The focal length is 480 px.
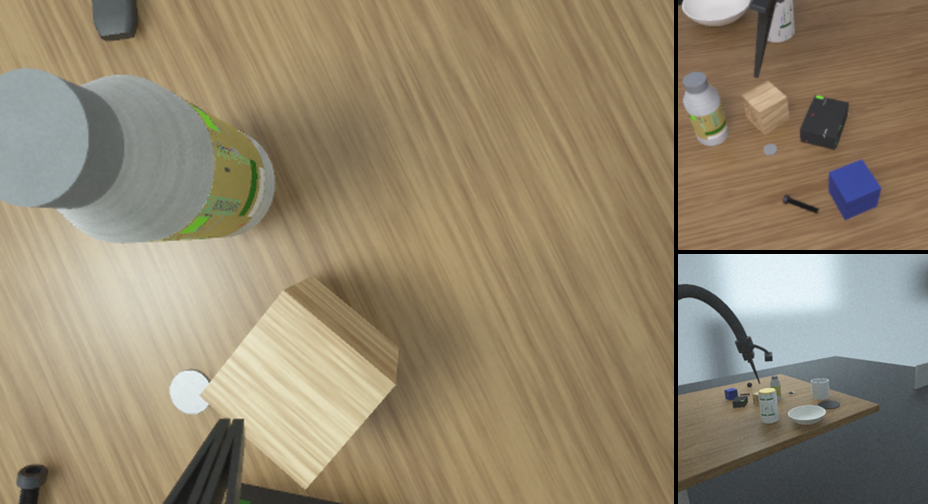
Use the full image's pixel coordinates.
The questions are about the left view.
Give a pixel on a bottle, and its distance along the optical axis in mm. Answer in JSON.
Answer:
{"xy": [117, 157], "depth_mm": 112}

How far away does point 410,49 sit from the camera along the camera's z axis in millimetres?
198

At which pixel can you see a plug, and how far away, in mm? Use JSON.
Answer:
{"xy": [115, 7], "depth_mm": 208}

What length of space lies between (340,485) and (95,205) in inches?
6.30

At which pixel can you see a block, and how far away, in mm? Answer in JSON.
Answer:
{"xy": [305, 379], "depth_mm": 162}

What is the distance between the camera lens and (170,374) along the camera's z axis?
22.2 cm

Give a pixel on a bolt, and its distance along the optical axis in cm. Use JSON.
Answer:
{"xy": [30, 493], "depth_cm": 22.6}

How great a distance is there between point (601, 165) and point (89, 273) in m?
0.229

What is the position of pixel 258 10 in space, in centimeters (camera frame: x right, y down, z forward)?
(-3.4, -10.6, 20.7)

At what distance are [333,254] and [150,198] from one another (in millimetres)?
96

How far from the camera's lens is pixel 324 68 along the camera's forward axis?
0.204 meters

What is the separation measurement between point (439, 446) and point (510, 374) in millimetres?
43

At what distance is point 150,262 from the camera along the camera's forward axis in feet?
0.723

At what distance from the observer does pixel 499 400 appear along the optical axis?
20.0 centimetres

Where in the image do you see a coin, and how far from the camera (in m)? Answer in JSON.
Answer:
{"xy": [189, 391], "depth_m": 0.219}

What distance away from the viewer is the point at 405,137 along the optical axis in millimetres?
200

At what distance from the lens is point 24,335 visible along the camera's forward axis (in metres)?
0.232

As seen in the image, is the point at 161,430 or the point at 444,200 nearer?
the point at 444,200

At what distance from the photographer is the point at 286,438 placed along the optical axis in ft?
0.538

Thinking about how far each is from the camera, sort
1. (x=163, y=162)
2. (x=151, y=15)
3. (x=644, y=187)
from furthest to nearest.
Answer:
(x=151, y=15), (x=644, y=187), (x=163, y=162)

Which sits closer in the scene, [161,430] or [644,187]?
[644,187]

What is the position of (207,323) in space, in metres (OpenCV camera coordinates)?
(-0.059, 0.033, 0.218)
